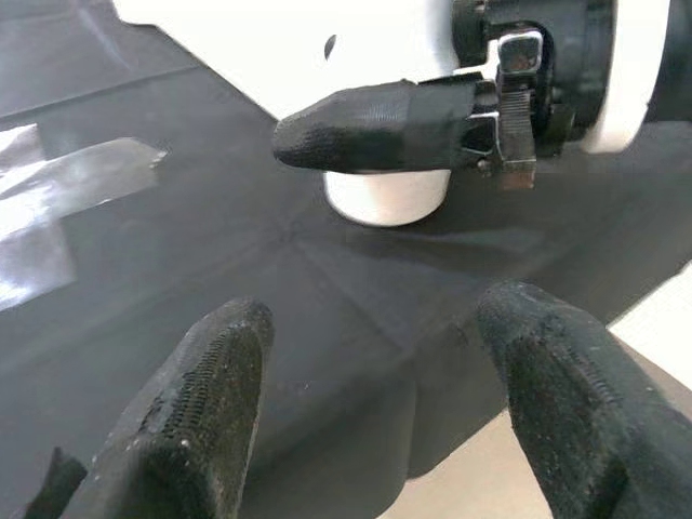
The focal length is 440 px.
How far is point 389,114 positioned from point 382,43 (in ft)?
0.109

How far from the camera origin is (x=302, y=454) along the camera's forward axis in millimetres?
154

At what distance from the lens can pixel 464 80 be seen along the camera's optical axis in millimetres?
139

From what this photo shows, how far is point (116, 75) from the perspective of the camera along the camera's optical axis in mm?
336

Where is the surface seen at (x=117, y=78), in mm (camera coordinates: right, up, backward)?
(-179, 142, -332)

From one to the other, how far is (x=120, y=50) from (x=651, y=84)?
15.54 inches

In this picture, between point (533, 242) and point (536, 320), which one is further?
point (533, 242)

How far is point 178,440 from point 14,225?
0.218m

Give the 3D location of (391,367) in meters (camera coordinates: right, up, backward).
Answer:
(0.015, -0.039, -0.170)

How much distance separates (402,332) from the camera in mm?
176

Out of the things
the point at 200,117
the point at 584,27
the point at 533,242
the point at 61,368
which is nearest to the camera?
the point at 584,27

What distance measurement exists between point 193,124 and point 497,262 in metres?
0.208

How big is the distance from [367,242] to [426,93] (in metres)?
0.083

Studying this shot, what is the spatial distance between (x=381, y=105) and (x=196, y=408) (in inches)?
4.42

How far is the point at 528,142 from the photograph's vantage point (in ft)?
0.437

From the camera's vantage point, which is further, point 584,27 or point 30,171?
point 30,171

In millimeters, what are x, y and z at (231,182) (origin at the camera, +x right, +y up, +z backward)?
(-66, 45, -241)

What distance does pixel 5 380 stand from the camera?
0.528 feet

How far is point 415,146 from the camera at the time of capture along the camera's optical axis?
0.475 ft

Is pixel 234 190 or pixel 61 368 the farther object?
pixel 234 190

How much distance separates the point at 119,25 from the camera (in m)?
0.410

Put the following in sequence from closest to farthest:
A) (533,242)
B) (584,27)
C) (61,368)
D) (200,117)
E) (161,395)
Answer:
1. (161,395)
2. (584,27)
3. (61,368)
4. (533,242)
5. (200,117)

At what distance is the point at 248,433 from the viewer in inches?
3.25
